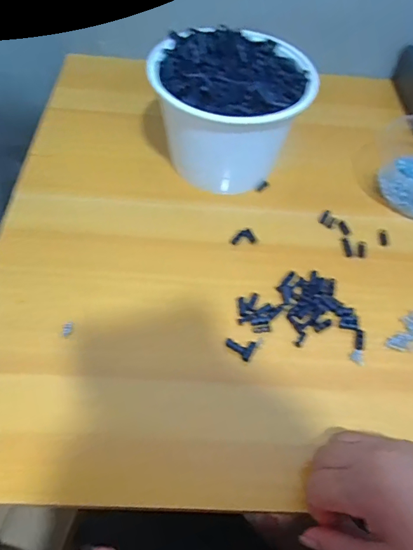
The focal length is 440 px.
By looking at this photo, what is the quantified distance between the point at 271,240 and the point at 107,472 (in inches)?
10.58

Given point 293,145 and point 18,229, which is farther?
point 293,145

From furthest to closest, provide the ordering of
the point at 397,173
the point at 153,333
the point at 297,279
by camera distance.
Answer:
the point at 397,173
the point at 297,279
the point at 153,333

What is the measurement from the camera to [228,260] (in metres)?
0.45

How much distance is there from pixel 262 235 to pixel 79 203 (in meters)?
0.21

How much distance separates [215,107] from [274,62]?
11.8 cm

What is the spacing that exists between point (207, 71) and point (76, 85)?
22.8 centimetres

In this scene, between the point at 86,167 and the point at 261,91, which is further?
the point at 86,167

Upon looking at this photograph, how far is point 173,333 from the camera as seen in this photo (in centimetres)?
39.0

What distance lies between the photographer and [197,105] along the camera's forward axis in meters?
0.41

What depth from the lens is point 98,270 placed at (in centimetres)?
42.2

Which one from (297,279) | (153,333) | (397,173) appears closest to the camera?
(153,333)

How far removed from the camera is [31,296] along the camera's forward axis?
0.40 m

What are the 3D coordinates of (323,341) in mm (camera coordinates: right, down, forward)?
(106, 60, 397)

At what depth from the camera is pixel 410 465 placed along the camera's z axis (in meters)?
0.28

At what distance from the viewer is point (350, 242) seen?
1.524 feet

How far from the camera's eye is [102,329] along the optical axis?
15.05 inches

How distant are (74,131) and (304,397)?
417 mm

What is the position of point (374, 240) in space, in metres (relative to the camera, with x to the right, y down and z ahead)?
(0.181, -0.037, 0.471)

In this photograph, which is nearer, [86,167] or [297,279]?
[297,279]

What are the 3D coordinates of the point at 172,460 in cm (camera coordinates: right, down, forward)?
(-2.6, 14.2, 33.4)

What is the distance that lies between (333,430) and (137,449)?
156 mm

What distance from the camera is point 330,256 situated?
453mm
